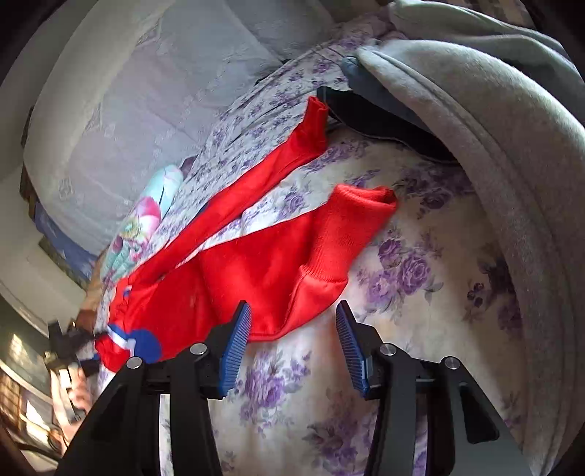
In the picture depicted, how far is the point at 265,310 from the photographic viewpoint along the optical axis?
0.14 meters

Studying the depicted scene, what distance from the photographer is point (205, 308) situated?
0.21 metres

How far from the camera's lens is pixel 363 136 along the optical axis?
234mm

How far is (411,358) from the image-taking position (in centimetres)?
6.6

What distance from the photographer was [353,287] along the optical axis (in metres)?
0.13

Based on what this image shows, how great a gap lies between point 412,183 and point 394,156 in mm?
47

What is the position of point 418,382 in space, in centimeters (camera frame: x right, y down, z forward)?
(4.4, 4.7, 6.0)

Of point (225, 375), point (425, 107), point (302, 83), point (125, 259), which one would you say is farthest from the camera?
point (125, 259)

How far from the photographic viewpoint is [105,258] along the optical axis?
26.76 inches

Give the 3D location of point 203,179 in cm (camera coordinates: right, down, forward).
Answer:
(-29.1, -22.6, 65.8)

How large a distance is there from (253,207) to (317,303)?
0.21m

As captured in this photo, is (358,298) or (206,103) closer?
(358,298)

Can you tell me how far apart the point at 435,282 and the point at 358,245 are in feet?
0.16

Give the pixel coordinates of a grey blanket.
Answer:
(493,128)

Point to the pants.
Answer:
(256, 263)

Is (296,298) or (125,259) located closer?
(296,298)

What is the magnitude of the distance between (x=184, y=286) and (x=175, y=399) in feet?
0.80

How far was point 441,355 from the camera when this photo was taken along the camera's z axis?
76 mm

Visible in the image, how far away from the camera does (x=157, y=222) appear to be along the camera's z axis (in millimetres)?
642
